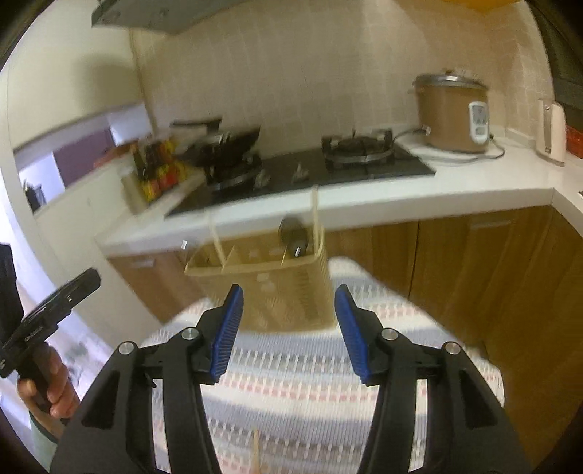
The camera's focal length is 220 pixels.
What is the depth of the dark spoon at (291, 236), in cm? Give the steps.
Actual span: about 3.7 cm
Edge pixels: (280, 240), (308, 232)
Span in pixels = sqrt((308 - 280)^2 + (240 - 232)^2) = 29 px
Distance = focal length * actual span / span in pixels = 220 * 3.7 / 29 = 28.1 cm
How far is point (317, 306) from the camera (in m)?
0.285
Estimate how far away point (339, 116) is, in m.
0.812
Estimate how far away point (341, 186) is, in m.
0.458
